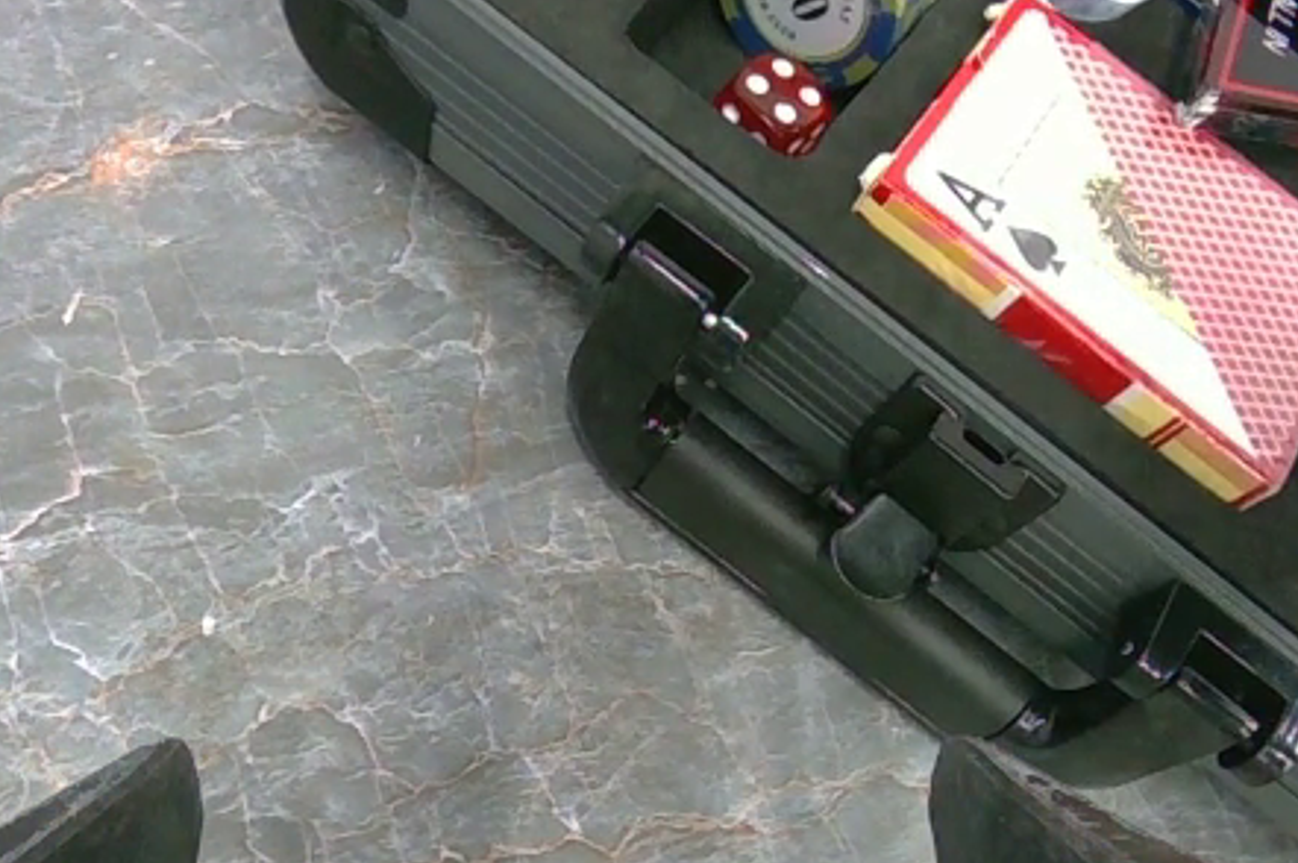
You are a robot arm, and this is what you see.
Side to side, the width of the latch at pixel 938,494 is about 4 centimetres.
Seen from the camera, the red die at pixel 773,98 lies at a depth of 24 centimetres.
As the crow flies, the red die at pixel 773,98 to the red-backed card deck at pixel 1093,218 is 6 centimetres.
